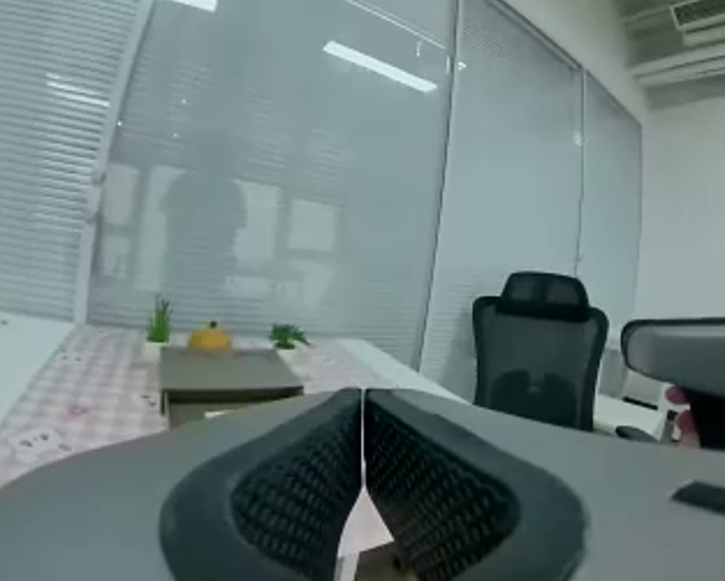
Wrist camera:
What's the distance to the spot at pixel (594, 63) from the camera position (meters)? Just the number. 1.715
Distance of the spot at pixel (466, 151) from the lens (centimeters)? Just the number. 128.6
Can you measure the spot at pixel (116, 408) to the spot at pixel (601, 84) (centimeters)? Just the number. 280.9
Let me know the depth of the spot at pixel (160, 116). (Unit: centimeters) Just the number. 75.6
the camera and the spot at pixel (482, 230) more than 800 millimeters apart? Yes.
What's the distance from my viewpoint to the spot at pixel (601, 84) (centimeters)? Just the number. 178.5
